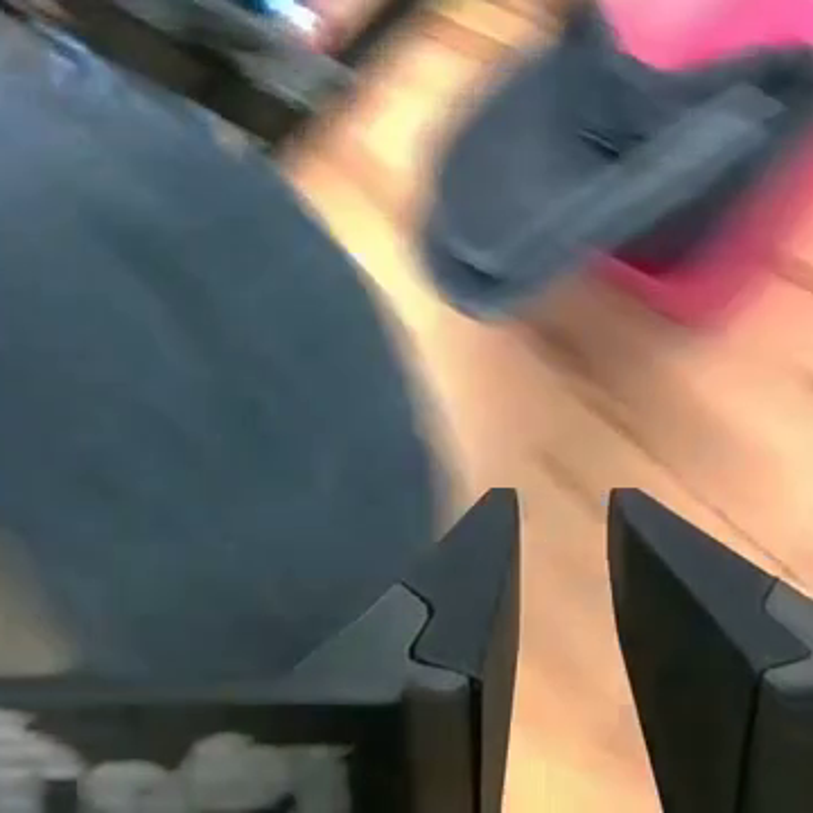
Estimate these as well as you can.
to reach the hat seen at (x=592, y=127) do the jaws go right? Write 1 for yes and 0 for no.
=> 1
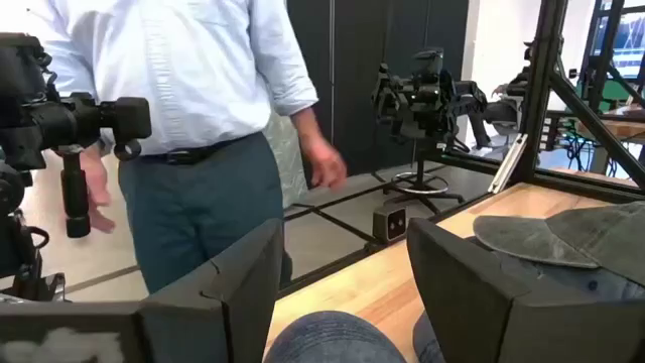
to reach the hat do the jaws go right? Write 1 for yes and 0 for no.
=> 1
